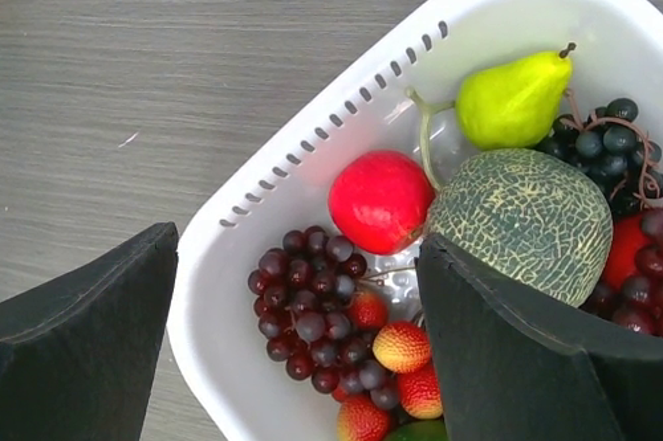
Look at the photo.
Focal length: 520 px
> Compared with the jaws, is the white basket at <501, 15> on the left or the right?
Right for the white basket at <501, 15>.
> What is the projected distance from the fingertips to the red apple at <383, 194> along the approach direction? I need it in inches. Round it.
6in.
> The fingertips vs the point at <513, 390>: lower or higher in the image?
In the image, the fingertips appear higher than the point at <513, 390>.
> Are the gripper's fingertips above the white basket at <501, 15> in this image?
No.
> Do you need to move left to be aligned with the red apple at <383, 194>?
No
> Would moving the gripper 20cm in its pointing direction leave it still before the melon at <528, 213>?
No
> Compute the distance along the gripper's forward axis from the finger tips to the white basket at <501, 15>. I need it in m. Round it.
Roughly 0.19m.
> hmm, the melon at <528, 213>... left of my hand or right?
The melon at <528, 213>? right.
